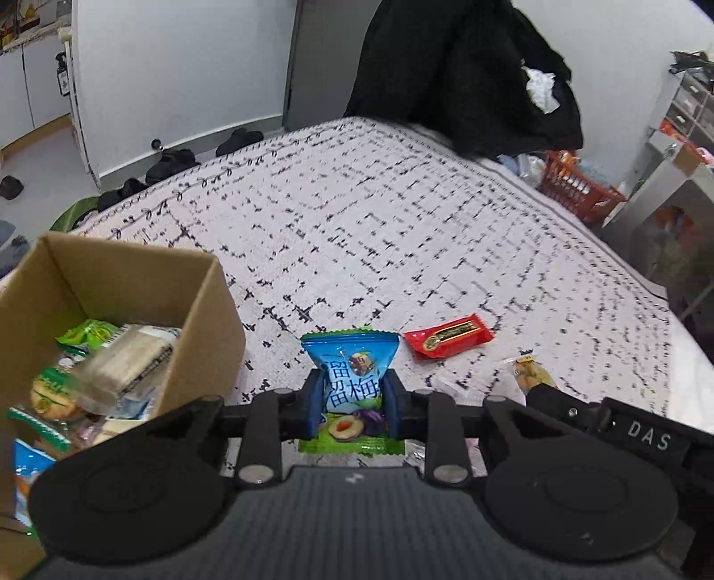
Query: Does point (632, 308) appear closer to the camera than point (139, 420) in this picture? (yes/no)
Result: No.
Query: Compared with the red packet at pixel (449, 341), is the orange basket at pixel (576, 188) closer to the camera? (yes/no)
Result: No.
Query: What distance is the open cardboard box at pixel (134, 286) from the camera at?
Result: 17.5 cm.
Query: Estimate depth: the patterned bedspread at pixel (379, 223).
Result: 34.2 cm.
